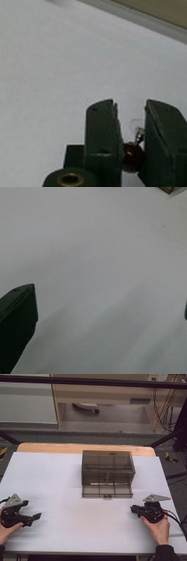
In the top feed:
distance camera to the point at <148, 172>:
0.09 meters.
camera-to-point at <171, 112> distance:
0.09 meters.
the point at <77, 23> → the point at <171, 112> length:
0.09 meters.
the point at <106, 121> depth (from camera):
0.09 meters.
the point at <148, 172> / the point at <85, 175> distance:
0.03 meters.
